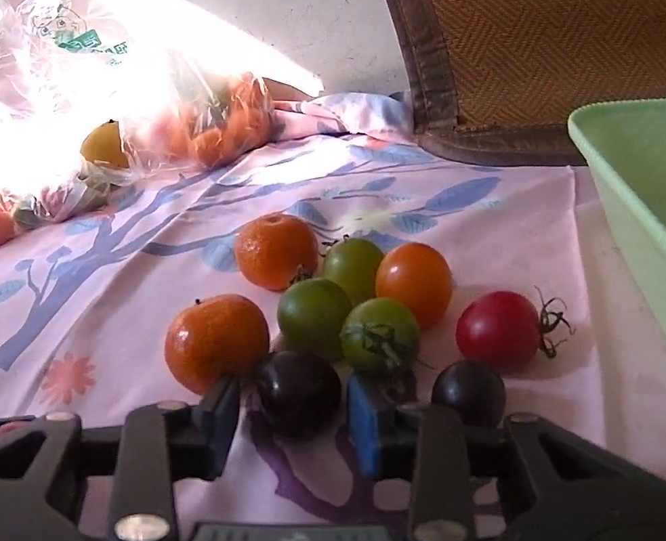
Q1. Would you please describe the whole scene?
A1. Several small round fruits in assorted colours, including tomatoes, sit on a pink cloth printed with branches and leaves. A dark gripper reaches in from the bottom, with its jaws on either side of a dark fruit. Clear plastic bags with more produce lie in bright light at the upper left, and part of a green plastic container shows at the right.

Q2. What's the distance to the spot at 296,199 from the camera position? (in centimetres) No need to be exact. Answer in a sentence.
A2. It's roughly 30 cm from the lens.

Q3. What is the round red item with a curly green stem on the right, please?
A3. A red tomato

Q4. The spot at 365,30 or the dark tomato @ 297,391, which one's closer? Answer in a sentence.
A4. The closer one is the dark tomato @ 297,391.

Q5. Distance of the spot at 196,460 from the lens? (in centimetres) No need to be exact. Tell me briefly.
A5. Somewhere near 9 cm.

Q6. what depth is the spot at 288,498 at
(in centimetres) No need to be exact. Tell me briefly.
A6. Depth: 14 cm.

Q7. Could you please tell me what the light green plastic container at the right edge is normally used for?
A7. It is normally used for holding or carrying things.

